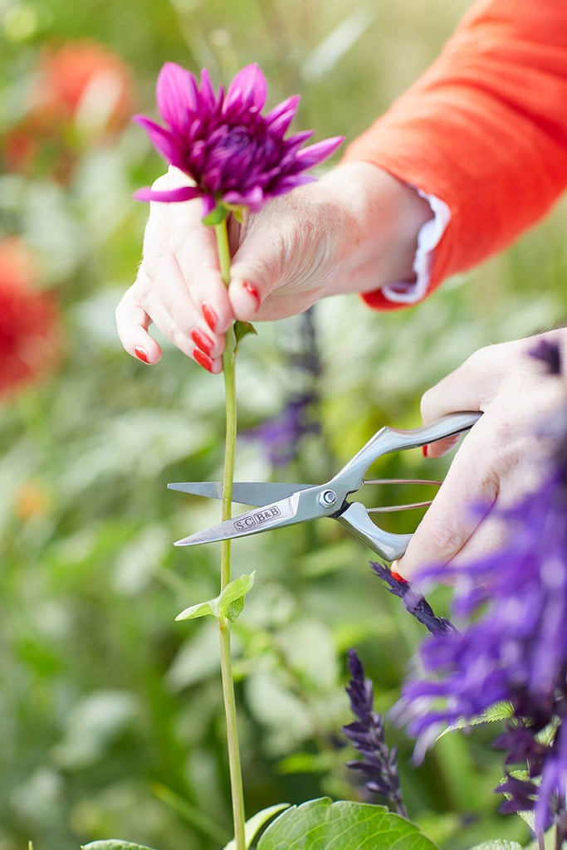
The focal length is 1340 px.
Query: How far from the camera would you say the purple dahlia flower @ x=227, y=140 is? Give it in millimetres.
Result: 605 millimetres
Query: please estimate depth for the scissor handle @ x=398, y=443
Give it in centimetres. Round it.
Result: 69 centimetres
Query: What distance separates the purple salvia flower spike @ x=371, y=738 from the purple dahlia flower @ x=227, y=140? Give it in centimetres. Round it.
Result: 30 centimetres
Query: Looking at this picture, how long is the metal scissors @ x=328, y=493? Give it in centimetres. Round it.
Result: 17 centimetres
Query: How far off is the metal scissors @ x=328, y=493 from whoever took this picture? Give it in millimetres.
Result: 691 millimetres
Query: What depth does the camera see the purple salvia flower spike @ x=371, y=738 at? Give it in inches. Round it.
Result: 27 inches
